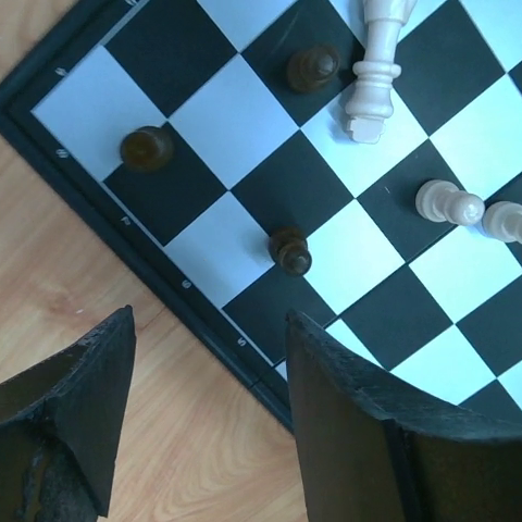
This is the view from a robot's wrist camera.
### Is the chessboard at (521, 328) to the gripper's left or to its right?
right

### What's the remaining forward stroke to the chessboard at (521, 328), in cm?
2.6

